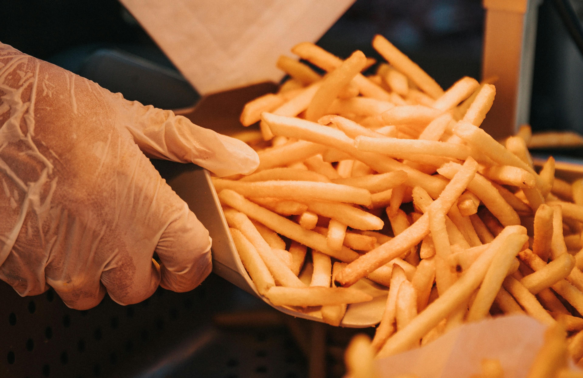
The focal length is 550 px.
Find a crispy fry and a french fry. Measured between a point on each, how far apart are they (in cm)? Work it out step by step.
Crispy fry: at (297, 190), depth ≈ 25.4 cm
French fry: at (347, 146), depth ≈ 26.2 cm
Gap across the image ≈ 3.2 cm
Depth gap = 26.2 - 25.4 = 0.8 cm
Total distance = √(gap across the image² + depth gap²) = √(3.2² + 0.8²) = 3.3 cm
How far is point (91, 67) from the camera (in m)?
0.348
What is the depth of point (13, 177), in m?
0.213
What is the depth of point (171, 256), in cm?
25.0
